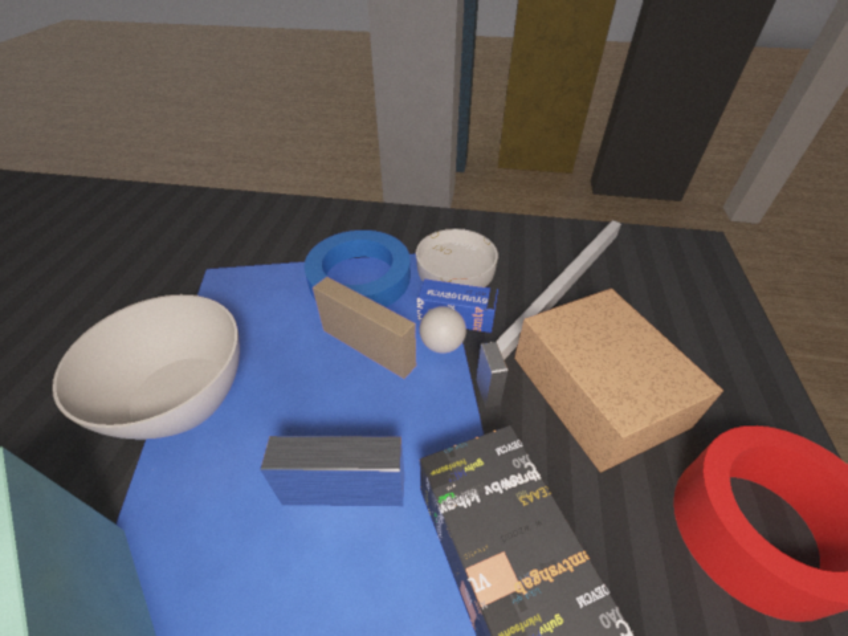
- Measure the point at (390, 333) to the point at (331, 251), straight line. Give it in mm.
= 174
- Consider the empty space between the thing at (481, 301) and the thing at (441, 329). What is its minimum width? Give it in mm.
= 4
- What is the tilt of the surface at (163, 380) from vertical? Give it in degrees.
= 90
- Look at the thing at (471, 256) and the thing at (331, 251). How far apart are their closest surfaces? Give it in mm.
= 8
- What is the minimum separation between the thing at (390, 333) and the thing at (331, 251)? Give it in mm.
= 11
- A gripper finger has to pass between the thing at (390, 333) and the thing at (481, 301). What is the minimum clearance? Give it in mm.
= 47
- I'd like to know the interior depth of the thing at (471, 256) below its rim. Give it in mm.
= 17
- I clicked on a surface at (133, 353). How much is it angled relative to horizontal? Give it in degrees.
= 62
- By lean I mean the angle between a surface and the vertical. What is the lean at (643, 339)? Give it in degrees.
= 90
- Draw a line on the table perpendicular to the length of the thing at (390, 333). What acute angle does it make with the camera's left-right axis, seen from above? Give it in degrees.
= 54
